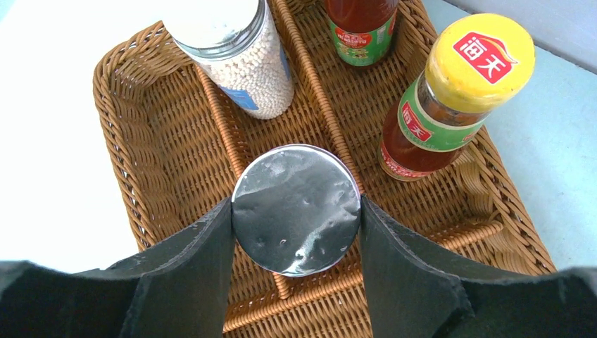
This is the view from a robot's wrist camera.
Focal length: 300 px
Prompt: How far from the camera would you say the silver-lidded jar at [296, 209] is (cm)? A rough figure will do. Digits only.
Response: 13

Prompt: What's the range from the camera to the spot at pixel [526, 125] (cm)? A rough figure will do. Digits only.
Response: 28

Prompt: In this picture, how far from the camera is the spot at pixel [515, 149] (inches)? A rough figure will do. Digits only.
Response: 11

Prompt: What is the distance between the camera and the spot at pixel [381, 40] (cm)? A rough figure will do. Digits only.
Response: 24

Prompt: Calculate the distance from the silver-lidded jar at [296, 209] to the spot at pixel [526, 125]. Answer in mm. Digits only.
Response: 268

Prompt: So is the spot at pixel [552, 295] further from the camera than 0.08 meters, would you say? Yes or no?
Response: no

